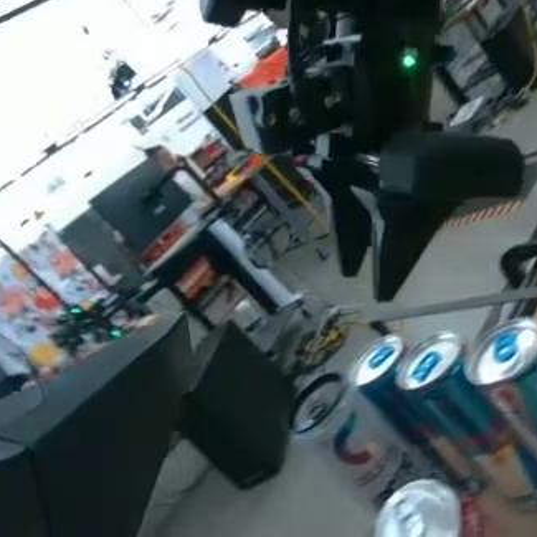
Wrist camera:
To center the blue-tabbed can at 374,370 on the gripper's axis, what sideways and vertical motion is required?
31 millimetres to the right, then 172 millimetres down
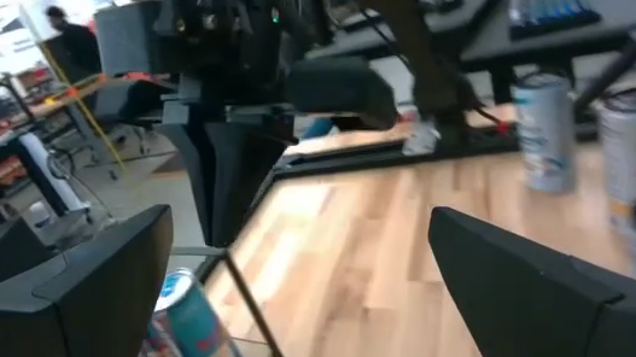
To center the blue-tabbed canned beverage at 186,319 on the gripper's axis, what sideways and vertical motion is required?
80 millimetres to the left, then 193 millimetres down
